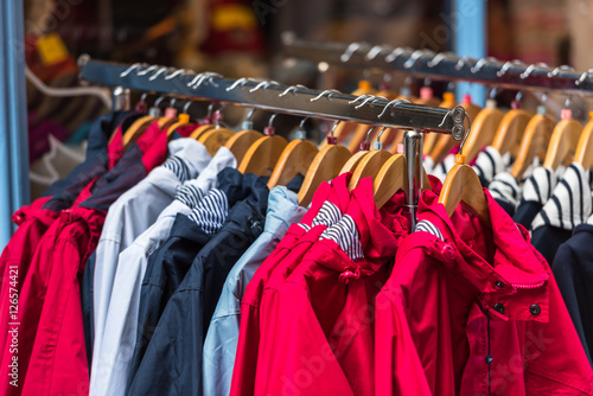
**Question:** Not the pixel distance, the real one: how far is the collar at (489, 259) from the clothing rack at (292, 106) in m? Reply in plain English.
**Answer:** The segment joining the collar at (489, 259) and the clothing rack at (292, 106) has a length of 0.57 meters.

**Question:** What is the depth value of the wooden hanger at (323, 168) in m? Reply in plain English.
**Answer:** Relative to the camera, the wooden hanger at (323, 168) sits at a depth of 2.58 meters.

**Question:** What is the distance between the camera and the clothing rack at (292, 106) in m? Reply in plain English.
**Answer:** Seen from the camera, the clothing rack at (292, 106) lies at a depth of 2.62 meters.

